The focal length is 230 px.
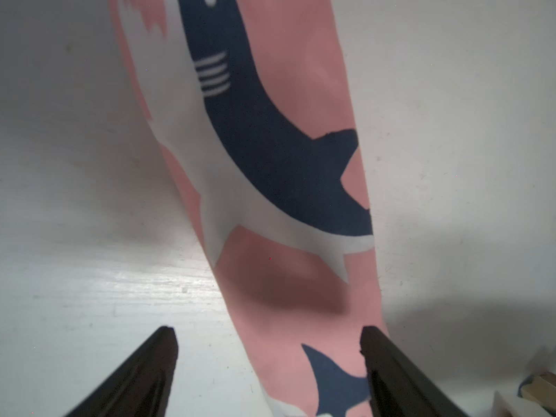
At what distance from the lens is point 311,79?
0.436ft

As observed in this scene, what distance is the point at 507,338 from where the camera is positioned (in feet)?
1.029

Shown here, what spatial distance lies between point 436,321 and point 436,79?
212 millimetres

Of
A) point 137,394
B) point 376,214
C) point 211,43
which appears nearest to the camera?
point 137,394

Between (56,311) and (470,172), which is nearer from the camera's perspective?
(56,311)

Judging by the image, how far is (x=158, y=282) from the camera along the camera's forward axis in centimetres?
13.1

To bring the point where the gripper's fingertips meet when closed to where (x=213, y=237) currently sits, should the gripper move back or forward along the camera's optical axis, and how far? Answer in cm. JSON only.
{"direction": "forward", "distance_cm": 3.7}

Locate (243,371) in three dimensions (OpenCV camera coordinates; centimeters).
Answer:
(-2.5, 10.9, 16.7)

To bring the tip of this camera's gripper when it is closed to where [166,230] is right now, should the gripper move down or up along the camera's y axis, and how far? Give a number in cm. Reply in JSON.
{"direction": "up", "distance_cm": 3.8}

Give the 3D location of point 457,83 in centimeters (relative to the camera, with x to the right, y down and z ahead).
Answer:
(13.8, -9.0, 18.3)

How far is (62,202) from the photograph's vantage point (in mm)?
106

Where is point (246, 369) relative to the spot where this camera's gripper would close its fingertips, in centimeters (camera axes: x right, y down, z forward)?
(-2.0, 5.9, 7.2)

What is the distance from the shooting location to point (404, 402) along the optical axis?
0.071 meters

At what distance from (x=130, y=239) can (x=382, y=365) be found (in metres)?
0.125

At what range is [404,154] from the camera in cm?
17.8

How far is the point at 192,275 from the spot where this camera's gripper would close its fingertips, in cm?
6.5

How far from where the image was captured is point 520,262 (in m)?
0.281

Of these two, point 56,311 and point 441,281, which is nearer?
point 56,311

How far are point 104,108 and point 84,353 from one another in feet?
0.399

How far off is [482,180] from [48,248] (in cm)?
32.1

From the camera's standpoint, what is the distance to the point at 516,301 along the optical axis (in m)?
0.299

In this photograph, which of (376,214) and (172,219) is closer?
(172,219)

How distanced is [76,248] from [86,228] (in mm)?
11

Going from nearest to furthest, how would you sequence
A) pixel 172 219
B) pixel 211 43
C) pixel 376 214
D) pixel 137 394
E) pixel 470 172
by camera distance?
pixel 137 394
pixel 211 43
pixel 172 219
pixel 376 214
pixel 470 172

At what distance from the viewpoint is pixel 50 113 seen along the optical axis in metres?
0.097

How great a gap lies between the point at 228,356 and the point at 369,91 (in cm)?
19.1

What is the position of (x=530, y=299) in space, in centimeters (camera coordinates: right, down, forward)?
(32.3, 10.9, 31.1)
